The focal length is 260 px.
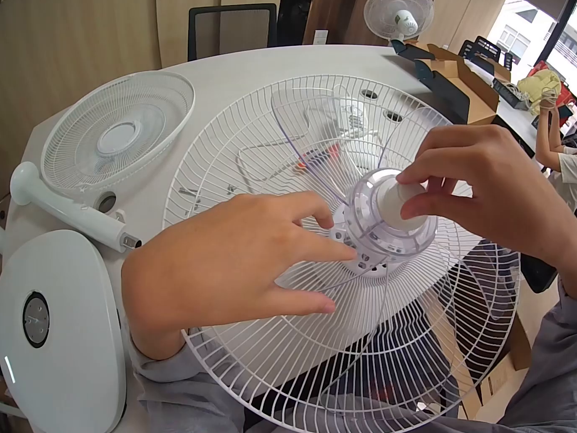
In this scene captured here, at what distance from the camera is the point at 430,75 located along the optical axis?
2.117 ft

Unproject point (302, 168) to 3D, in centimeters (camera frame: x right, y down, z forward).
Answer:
(1.7, -6.0, 32.3)

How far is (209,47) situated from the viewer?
1.334 m

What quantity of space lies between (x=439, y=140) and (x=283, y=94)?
0.298 m

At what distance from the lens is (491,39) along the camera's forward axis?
18.989ft

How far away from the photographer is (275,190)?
0.301 meters

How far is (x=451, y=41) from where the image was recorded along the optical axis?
1.849m

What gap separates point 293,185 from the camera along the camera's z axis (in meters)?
0.301

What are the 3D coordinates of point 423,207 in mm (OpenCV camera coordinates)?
(102, -7, 177)

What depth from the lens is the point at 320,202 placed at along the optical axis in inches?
7.49

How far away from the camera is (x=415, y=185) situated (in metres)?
0.196

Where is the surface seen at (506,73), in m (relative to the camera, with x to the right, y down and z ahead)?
(1.352, -0.921, 1.005)

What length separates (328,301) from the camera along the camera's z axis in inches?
7.23

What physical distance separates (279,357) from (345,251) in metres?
0.162
